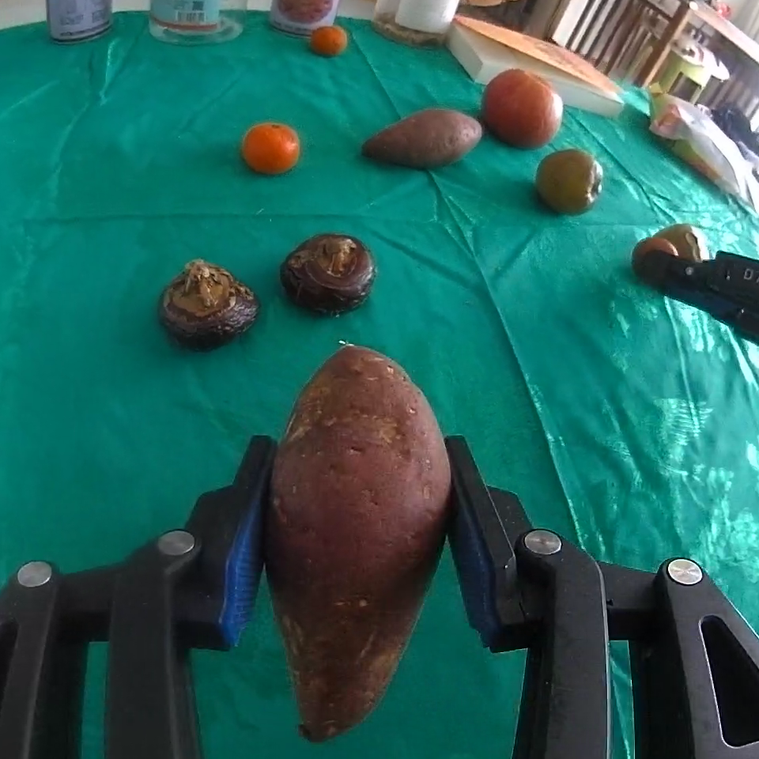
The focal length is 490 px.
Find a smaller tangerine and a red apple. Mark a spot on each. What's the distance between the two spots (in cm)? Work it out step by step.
Smaller tangerine: pixel (271, 145), depth: about 25.7 cm
Red apple: pixel (521, 109), depth: about 33.1 cm
Difference across the image: about 18.4 cm
Depth difference = 33.1 - 25.7 = 7.4 cm
Straight-line distance = sqrt(difference across the image^2 + depth difference^2) = sqrt(18.4^2 + 7.4^2) = 19.8 cm
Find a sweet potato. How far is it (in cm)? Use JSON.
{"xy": [359, 498], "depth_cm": 8.6}
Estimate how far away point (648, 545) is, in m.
0.192
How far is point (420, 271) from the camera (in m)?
0.256
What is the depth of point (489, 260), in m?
0.275
